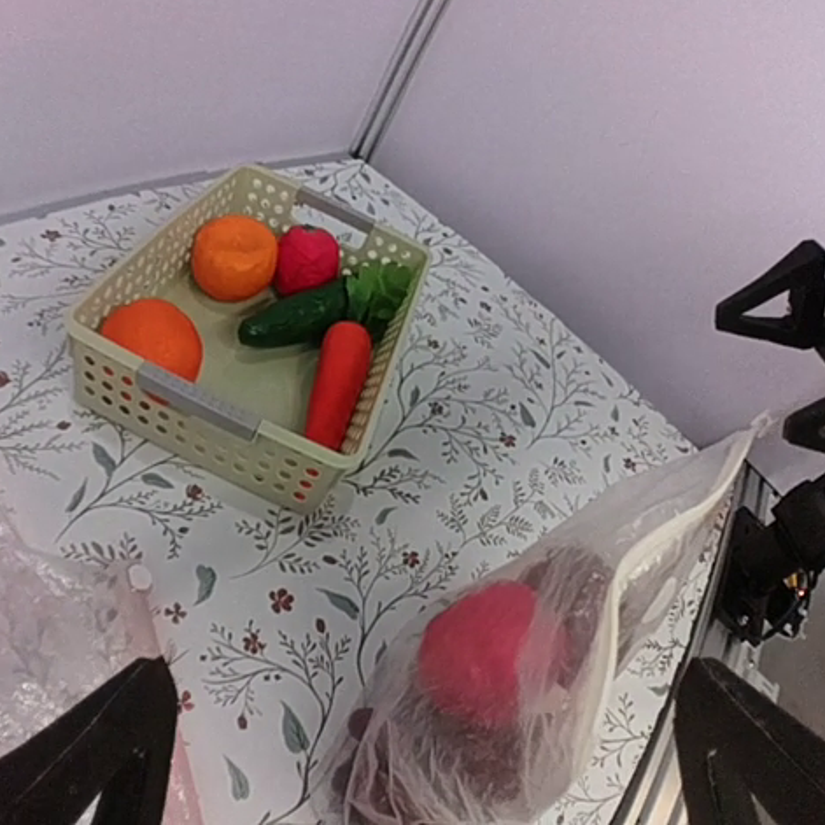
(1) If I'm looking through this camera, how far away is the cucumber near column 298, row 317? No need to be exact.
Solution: 48 cm.
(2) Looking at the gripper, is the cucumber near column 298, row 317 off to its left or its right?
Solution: Left.
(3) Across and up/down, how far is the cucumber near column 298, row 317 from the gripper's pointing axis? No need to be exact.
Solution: 10 cm left, 6 cm down.
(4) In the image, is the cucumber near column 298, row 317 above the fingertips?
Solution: Yes.
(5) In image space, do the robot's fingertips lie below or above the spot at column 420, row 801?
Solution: Above.
